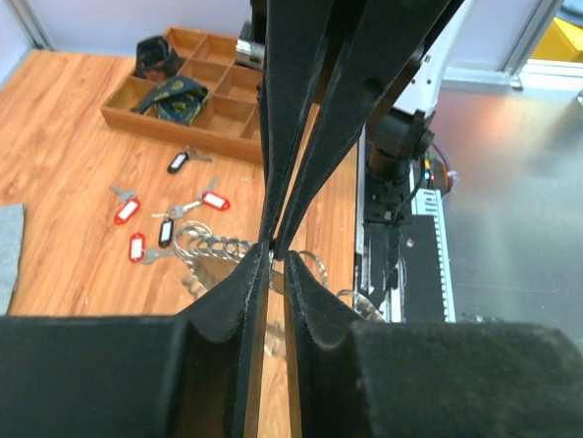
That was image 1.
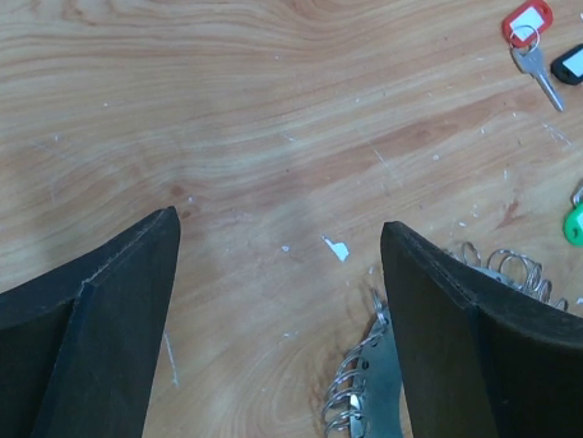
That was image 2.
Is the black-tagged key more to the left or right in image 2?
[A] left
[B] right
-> [B] right
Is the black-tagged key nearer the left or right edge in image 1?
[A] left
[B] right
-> [A] left
